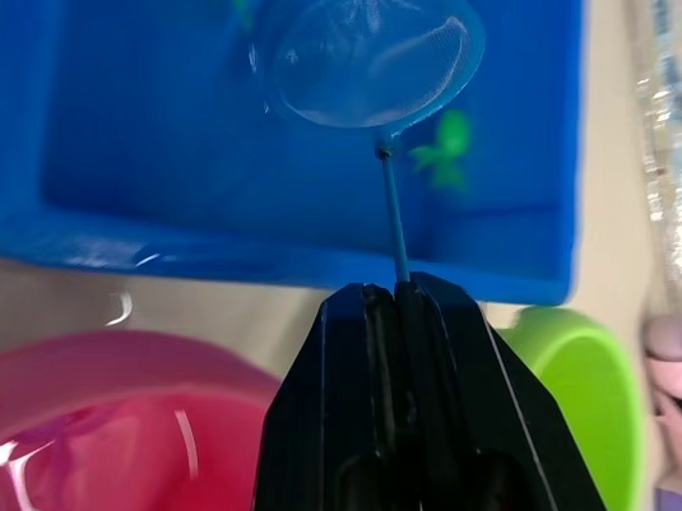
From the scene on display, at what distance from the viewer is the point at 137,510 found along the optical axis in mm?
161

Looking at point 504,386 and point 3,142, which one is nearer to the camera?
point 504,386

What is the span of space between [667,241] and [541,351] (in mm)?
399

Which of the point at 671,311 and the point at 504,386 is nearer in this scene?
the point at 504,386

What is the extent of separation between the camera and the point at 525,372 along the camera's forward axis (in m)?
0.06

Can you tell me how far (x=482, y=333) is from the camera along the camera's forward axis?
0.222 ft

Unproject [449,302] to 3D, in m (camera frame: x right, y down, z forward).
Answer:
(0.016, 0.007, 0.074)

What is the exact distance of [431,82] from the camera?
0.17 metres

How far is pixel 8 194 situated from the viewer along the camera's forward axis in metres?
0.09

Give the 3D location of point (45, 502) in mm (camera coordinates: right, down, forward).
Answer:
(-85, 71, 144)

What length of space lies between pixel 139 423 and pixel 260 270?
3.05 inches

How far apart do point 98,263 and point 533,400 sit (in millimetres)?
82

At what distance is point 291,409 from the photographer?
0.203 ft

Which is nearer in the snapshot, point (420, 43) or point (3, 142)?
point (3, 142)

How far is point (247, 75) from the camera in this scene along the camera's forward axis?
19.4 cm

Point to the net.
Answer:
[372,56]

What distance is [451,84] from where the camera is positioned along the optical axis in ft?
0.55

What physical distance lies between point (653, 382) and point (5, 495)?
0.50 meters
